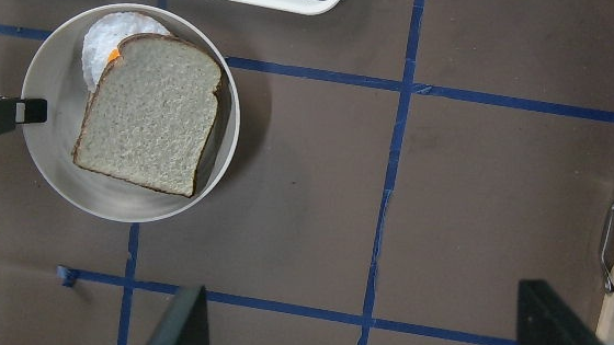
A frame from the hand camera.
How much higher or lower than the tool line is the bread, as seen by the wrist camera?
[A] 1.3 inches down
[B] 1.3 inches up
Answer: B
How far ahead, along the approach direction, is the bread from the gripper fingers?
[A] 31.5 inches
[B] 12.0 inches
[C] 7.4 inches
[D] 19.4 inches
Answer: B
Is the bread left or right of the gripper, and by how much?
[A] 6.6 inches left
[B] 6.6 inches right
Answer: A
